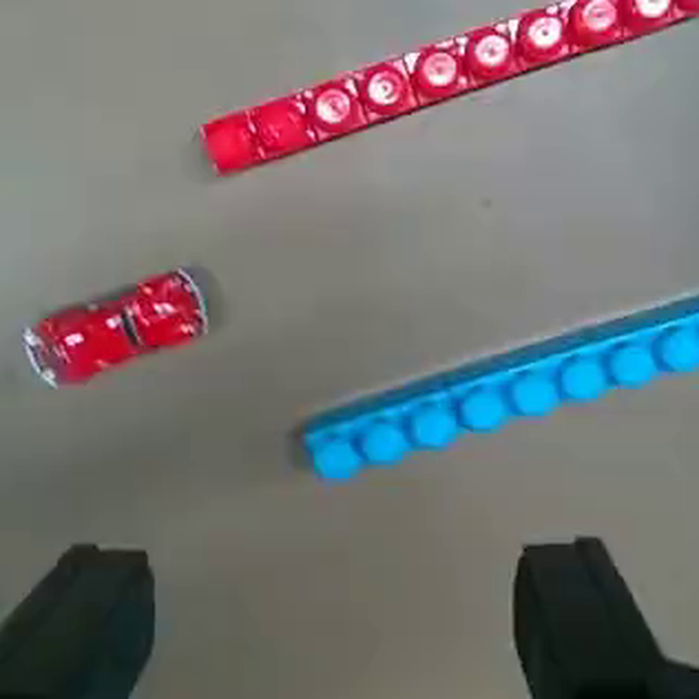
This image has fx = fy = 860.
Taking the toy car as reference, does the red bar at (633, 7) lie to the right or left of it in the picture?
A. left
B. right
B
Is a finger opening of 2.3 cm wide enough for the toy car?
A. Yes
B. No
B
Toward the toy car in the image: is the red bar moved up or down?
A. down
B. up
A
